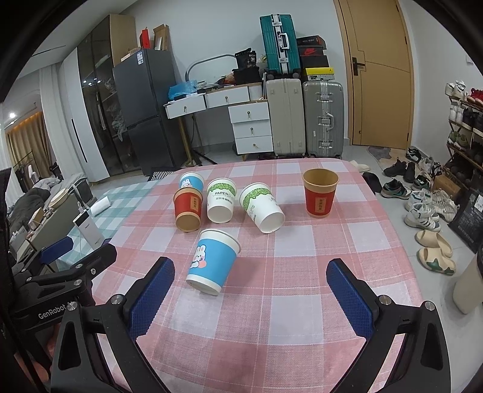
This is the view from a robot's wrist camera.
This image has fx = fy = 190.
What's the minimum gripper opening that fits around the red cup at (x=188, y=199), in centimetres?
5.9
